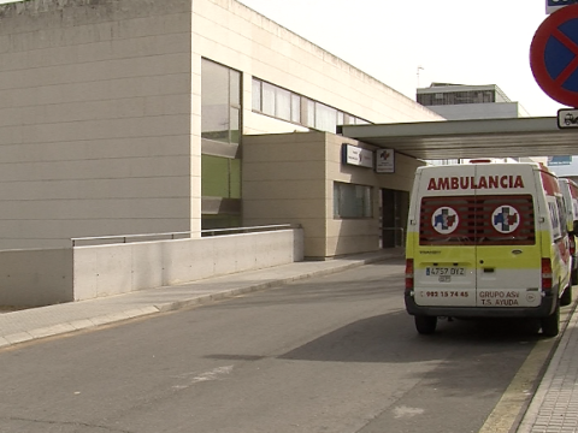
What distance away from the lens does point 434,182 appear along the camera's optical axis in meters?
10.6

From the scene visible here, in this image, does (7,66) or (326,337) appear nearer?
(326,337)

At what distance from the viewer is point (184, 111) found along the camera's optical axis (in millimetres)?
22786

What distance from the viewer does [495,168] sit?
10.4 meters

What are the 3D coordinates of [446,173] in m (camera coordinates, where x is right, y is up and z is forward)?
(2.21, 0.60, 10.62)

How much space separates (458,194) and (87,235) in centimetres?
1641

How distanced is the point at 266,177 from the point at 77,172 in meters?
6.33

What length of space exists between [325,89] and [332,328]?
21.5 meters

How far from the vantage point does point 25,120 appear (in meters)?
25.6

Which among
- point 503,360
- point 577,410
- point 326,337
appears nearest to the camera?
point 577,410

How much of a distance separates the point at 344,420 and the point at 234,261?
14.8 m

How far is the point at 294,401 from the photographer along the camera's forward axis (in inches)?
286

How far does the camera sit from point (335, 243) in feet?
87.2

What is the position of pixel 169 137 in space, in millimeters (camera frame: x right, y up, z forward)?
(-3643, 2399, 23008)

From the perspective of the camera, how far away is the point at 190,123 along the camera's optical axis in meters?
22.8

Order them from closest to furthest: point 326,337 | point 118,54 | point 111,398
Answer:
point 111,398
point 326,337
point 118,54

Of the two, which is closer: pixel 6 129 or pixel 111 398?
pixel 111 398

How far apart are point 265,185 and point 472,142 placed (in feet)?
36.4

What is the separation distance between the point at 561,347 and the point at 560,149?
97.0 ft

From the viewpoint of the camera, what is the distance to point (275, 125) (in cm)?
2839

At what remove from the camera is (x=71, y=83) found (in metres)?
24.8

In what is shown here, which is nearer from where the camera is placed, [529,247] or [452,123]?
[529,247]

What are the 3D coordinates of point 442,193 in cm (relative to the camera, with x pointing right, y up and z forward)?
(215, 33, 1059)
